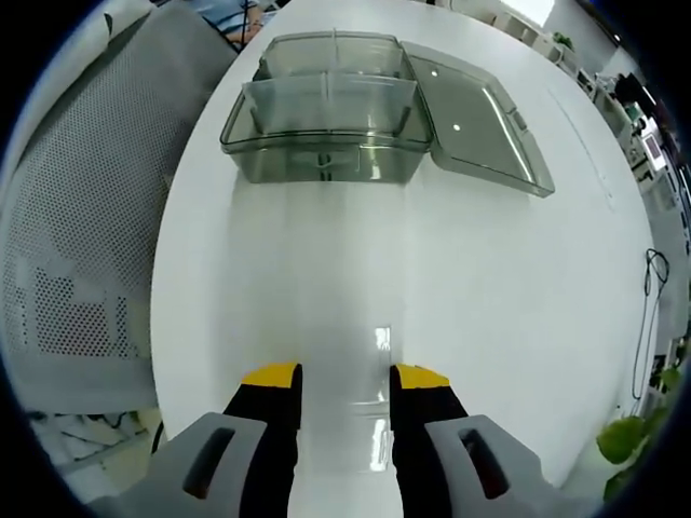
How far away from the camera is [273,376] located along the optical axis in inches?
3.47

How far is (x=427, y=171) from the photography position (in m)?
0.147

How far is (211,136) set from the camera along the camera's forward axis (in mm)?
152

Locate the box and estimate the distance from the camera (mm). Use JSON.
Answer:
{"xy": [324, 124], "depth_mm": 148}

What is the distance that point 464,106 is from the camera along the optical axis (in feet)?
0.446

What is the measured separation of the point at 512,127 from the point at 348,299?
8.00 inches

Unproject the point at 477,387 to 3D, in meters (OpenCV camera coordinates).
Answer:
(0.087, 0.082, 0.117)

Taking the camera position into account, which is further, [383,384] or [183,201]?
[183,201]

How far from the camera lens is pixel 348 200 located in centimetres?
14.0

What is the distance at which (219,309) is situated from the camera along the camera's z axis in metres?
0.124

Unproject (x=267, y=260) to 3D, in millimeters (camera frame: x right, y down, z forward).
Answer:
(-47, -2, 131)

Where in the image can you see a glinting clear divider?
[379,339]

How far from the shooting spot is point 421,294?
129 millimetres

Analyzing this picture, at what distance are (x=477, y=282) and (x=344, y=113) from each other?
0.481ft

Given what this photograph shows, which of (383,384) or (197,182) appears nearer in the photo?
(383,384)

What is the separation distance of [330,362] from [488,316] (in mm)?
104

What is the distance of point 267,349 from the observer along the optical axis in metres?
0.121

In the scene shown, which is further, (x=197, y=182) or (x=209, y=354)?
(x=197, y=182)

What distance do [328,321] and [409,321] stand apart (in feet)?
0.152
